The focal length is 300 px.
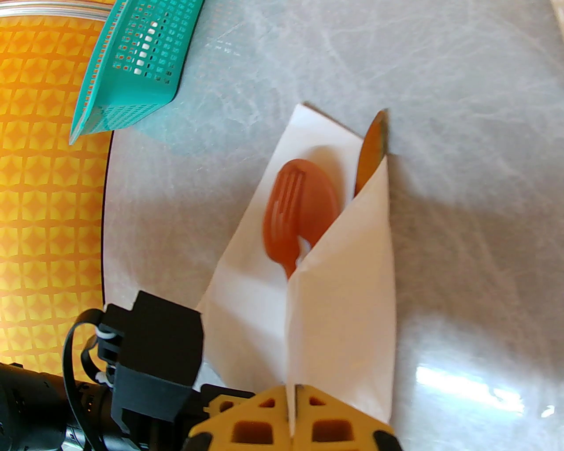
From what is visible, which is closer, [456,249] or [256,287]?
[456,249]

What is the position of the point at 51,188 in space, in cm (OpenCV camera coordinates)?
(-49.8, -11.4, 45.8)

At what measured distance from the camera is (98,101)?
0.688 ft

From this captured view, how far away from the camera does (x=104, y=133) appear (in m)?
0.525

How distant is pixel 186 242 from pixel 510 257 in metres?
0.249

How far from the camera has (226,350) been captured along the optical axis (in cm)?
22.1

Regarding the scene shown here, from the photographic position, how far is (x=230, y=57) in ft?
0.717

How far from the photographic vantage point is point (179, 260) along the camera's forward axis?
273mm

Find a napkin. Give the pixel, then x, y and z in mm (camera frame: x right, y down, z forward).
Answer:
(343, 286), at (26, 20, 135)

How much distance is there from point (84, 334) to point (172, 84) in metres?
0.597

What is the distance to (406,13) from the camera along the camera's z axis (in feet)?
0.374

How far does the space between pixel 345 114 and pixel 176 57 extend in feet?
0.784

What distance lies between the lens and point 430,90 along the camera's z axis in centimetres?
11.4

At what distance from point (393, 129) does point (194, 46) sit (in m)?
0.270

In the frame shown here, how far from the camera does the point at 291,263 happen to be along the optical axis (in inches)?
6.16

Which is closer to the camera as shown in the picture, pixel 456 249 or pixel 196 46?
pixel 456 249

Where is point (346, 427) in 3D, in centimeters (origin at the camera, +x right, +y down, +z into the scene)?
(1.6, 4.9, 6.6)

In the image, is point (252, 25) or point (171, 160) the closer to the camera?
point (252, 25)
